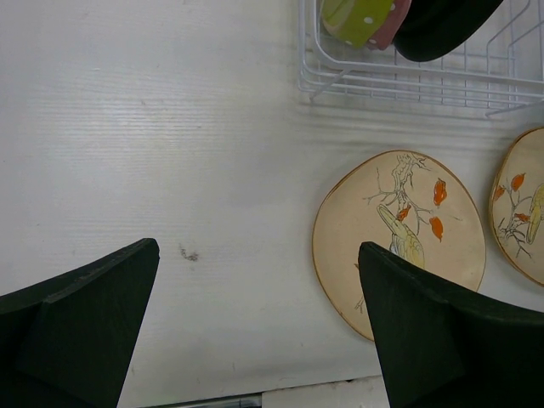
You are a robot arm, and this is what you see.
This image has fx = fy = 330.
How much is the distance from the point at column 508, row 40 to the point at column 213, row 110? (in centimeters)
39.1 cm.

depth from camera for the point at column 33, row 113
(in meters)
0.308 m.

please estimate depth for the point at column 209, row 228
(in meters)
0.334 m.

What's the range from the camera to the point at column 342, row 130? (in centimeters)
36.9 cm.

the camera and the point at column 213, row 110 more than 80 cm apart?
No.

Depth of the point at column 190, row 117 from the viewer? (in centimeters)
33.6 cm.

